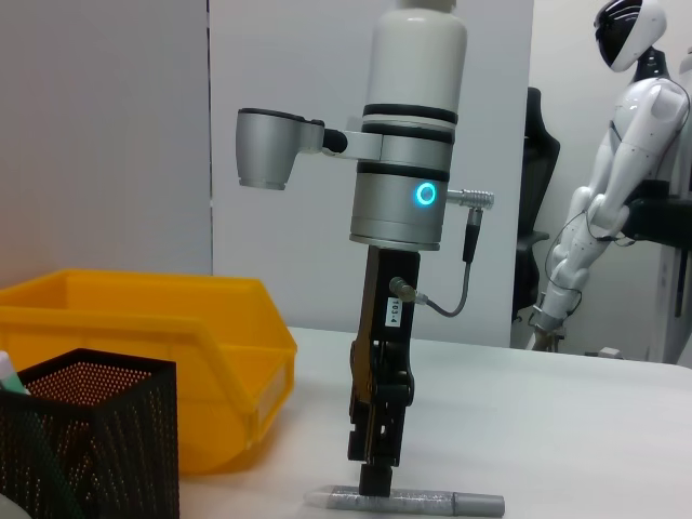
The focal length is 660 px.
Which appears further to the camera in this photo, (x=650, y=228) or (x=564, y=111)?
(x=564, y=111)

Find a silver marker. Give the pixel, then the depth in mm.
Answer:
(433, 503), 431 mm

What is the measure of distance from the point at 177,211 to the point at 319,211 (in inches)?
7.13

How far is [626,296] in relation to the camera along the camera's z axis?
2.641 metres

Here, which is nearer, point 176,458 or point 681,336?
point 176,458

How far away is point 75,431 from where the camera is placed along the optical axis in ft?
1.081

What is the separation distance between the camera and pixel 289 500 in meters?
0.449

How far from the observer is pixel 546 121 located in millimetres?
2625

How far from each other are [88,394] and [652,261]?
259.1cm

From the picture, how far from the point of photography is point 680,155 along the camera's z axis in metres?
1.969

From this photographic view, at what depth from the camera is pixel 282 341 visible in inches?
22.61

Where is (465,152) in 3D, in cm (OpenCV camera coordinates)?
(15.8, -13.6, 82.0)

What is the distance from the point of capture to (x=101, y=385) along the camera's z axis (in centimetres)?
40.7

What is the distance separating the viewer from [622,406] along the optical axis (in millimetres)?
624

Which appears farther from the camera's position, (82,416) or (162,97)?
(162,97)

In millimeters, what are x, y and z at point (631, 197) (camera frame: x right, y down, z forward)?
(863, -190, 1955)

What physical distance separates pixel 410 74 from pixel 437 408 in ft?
1.151

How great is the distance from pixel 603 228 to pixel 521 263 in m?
0.454
